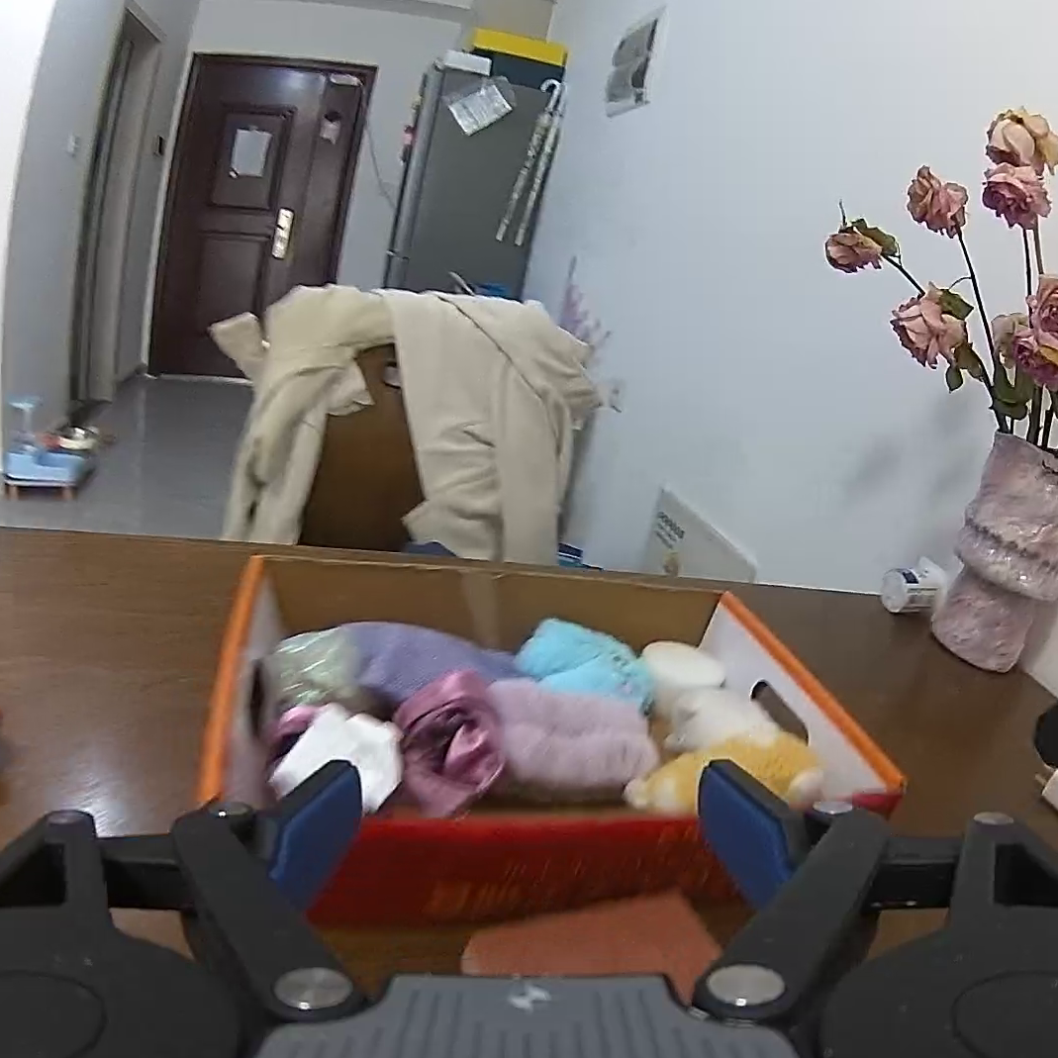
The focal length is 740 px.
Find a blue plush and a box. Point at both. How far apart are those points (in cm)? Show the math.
Blue plush: at (565, 656), depth ≈ 44.6 cm
Box: at (499, 862), depth ≈ 27.2 cm
Difference in the image plane ≈ 7.3 cm
Depth difference = 44.6 − 27.2 = 17.4 cm
Distance = √(difference in the image plane² + depth difference²) = √(7.3² + 17.4²) = 18.9 cm
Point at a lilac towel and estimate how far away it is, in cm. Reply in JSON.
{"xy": [576, 745], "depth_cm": 36.0}
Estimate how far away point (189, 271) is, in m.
3.800
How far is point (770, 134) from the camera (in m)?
1.183
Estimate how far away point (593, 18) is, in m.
2.169
